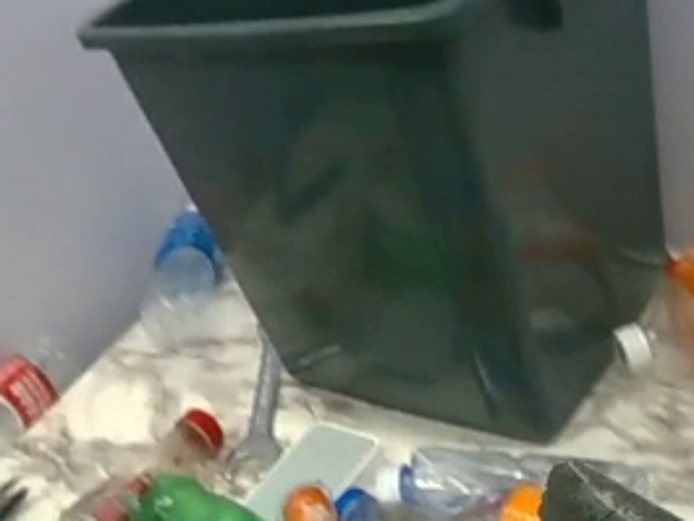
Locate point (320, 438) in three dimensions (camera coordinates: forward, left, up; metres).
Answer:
(0.782, 0.021, -0.137)

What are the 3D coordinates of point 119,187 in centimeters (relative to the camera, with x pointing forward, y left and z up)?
(107.2, 23.9, 7.6)

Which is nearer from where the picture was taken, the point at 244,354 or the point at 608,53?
the point at 608,53

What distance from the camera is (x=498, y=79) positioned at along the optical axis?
581mm

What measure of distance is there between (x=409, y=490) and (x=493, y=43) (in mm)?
295

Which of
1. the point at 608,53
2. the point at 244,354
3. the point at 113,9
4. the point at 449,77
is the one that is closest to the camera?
the point at 449,77

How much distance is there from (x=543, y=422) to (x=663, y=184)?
0.23 m

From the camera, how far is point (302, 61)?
58.9 cm

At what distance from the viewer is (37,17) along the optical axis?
38.56 inches

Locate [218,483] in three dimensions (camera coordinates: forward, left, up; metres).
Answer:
(0.807, 0.103, -0.178)

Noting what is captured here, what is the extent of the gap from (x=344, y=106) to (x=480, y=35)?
0.09 m

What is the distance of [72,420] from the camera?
94.5cm

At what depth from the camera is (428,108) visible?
565 mm

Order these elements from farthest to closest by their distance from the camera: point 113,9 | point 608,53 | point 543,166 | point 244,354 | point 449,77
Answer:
1. point 244,354
2. point 113,9
3. point 608,53
4. point 543,166
5. point 449,77

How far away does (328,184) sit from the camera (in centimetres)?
65.6

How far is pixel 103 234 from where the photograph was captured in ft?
3.48

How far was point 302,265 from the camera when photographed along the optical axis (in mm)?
745

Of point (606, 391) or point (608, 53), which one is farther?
point (606, 391)

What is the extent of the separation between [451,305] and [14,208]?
49.8 cm

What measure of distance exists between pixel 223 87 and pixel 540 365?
0.27m

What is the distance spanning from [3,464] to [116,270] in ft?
0.82

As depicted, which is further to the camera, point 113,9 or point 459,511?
point 113,9

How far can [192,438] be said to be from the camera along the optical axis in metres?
0.82
